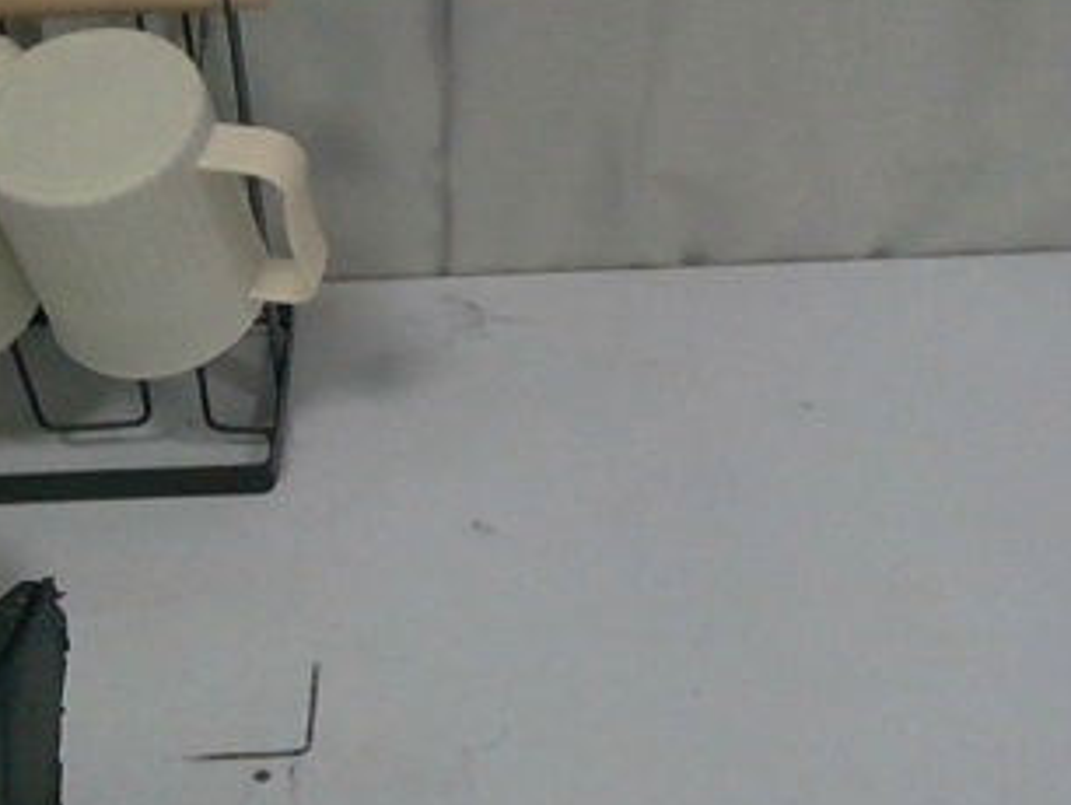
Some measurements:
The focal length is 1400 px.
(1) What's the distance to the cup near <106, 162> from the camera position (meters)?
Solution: About 0.421m
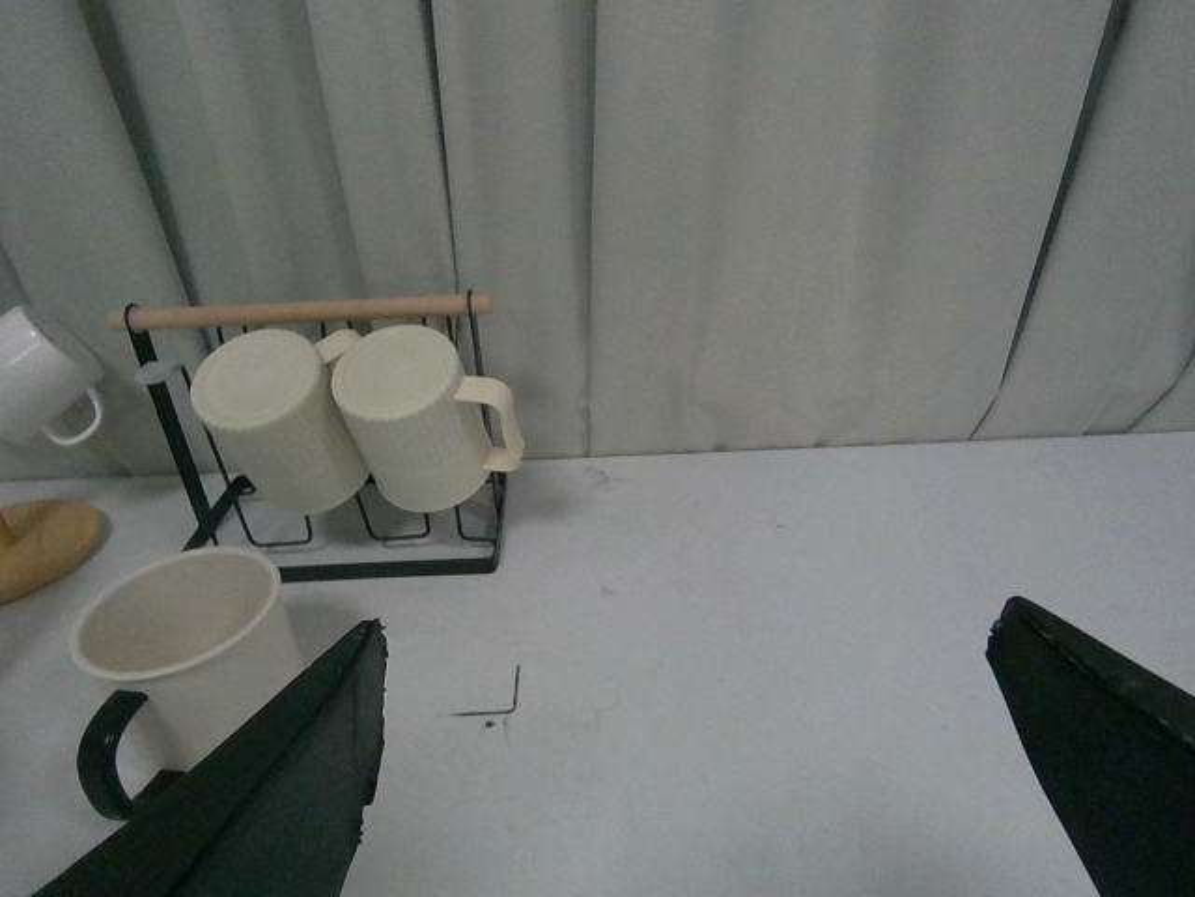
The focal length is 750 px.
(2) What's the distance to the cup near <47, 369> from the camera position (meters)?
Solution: About 0.483m
